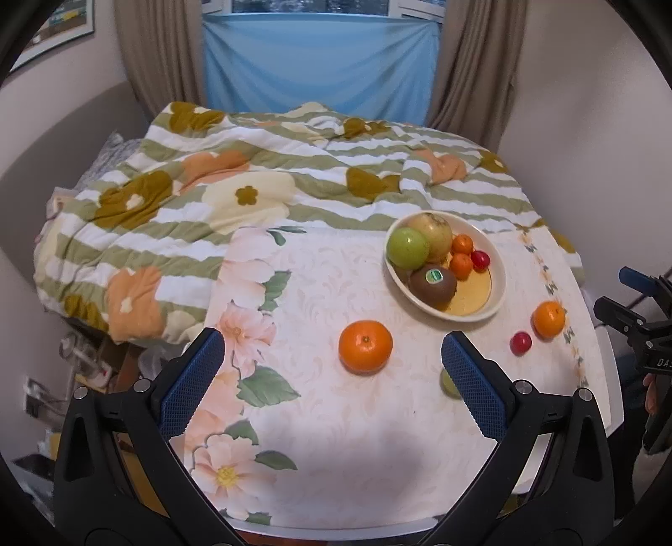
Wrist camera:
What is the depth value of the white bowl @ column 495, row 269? About 14.0 inches.
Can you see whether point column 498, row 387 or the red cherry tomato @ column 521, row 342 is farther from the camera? I think the red cherry tomato @ column 521, row 342.
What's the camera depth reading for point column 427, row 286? Roughly 12.0 inches from the viewpoint.
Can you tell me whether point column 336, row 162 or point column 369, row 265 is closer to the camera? The nearer one is point column 369, row 265.
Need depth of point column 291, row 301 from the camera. 13.0 inches, roughly.
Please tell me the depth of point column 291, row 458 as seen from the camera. Point column 291, row 458 sits about 8.1 inches away.
